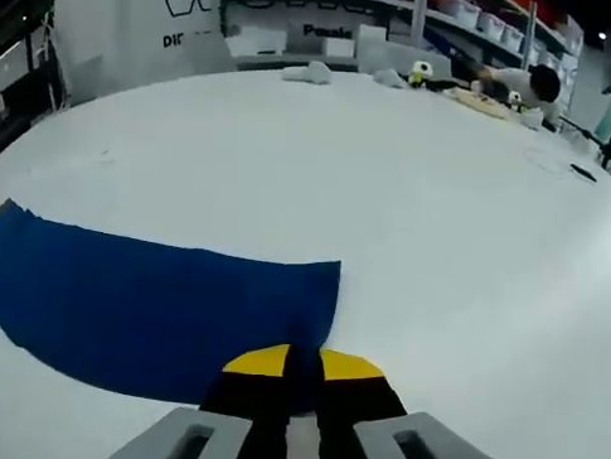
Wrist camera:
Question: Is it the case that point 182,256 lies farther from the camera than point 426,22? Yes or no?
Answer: No.

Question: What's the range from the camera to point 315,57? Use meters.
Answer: 1.640 meters.

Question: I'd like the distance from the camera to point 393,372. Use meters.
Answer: 0.114 meters.

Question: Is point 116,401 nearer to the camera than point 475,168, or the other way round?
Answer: Point 116,401.

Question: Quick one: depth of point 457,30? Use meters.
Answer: 1.967 meters.

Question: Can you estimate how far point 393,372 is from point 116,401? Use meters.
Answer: 0.141 meters.

